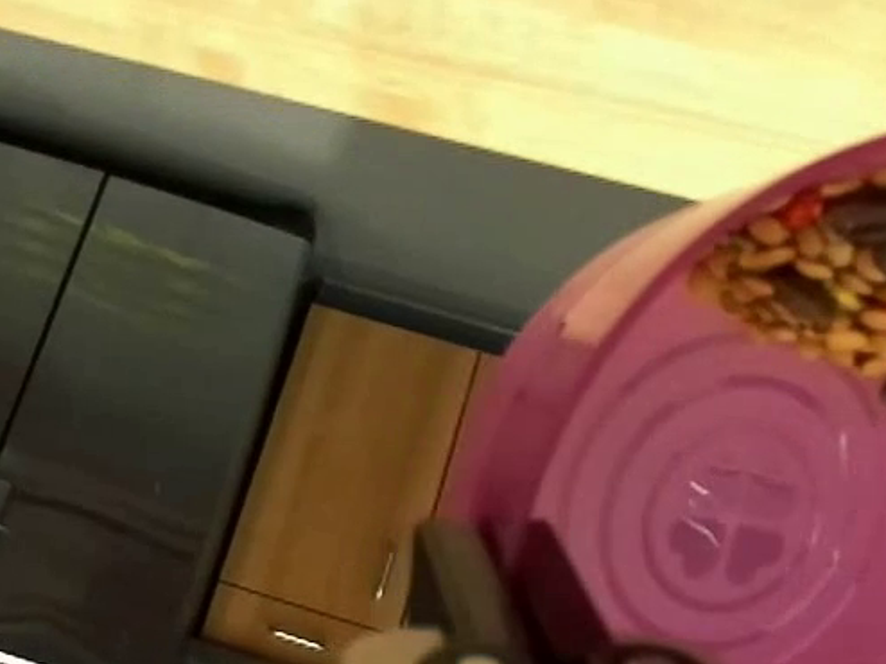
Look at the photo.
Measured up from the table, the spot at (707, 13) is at 0mm.
